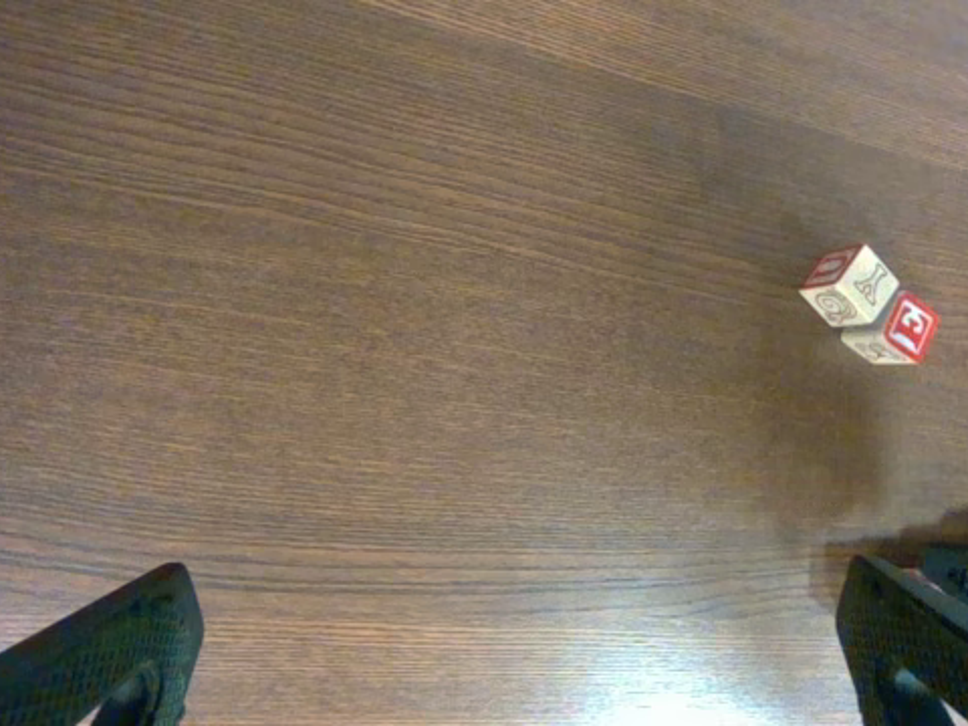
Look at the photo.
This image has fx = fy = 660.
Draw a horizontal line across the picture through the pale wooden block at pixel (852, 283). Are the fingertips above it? No.
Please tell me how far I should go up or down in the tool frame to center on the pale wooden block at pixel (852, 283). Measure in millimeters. 38 millimeters down.
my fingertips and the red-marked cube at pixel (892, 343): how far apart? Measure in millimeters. 320 millimeters.
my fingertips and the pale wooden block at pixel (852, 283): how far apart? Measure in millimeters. 304 millimeters.
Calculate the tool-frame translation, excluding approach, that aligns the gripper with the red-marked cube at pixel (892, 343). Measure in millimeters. 195 millimeters right; 70 millimeters down.
